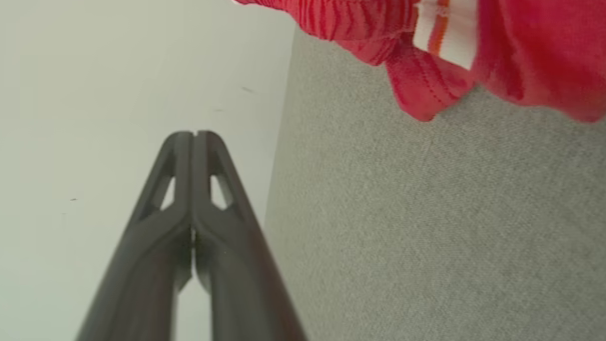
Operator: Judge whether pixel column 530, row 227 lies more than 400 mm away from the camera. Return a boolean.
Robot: false
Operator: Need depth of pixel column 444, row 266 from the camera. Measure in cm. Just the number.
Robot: 22.4
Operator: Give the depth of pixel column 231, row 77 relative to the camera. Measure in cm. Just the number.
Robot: 58.0
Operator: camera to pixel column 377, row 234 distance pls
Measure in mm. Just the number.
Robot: 279
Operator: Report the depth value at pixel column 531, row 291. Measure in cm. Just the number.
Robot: 18.2
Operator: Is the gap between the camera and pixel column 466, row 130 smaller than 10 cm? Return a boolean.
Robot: false
